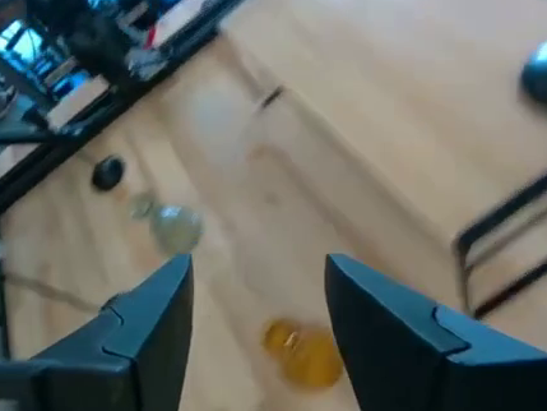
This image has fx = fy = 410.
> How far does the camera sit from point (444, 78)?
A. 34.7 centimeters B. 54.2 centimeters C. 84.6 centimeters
A
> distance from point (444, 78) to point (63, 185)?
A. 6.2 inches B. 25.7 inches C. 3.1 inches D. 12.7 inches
B
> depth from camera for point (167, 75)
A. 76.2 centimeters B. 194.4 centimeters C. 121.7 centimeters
A
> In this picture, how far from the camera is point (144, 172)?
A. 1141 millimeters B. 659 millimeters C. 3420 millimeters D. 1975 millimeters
B
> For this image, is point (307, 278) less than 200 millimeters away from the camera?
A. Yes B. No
B
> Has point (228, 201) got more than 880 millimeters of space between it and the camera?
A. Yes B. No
B
